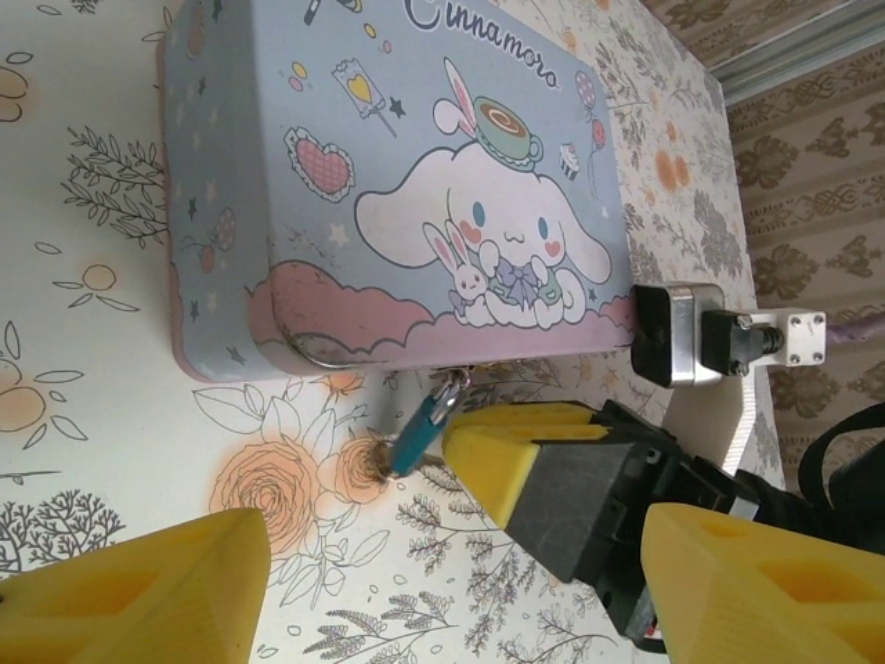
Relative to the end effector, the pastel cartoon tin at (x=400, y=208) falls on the left.
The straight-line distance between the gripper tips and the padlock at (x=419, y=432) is 11.4 cm.
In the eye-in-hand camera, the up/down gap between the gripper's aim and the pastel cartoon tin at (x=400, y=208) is 3.7 cm up.
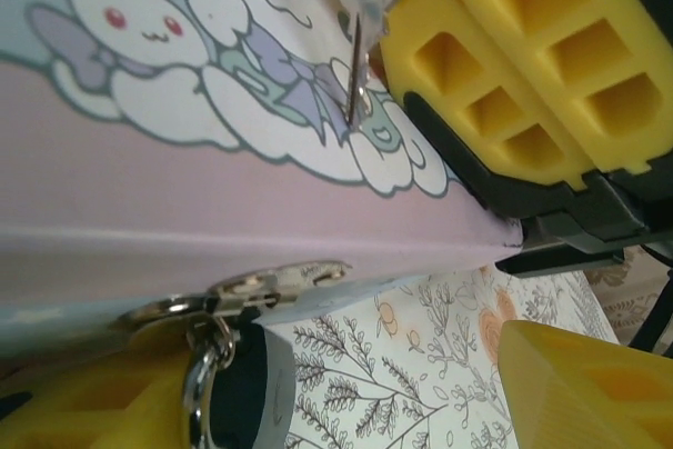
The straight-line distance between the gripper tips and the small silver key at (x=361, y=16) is 6.6 cm.
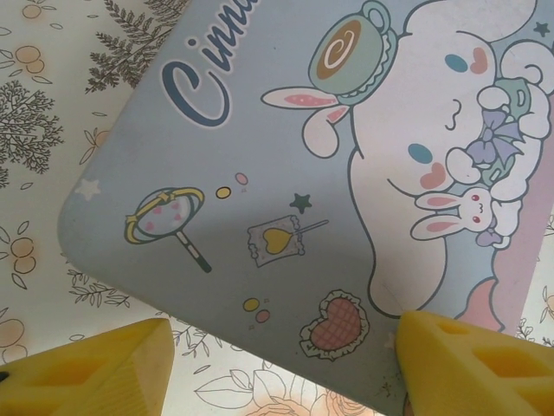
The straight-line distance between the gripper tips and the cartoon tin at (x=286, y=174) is 4.4 cm.
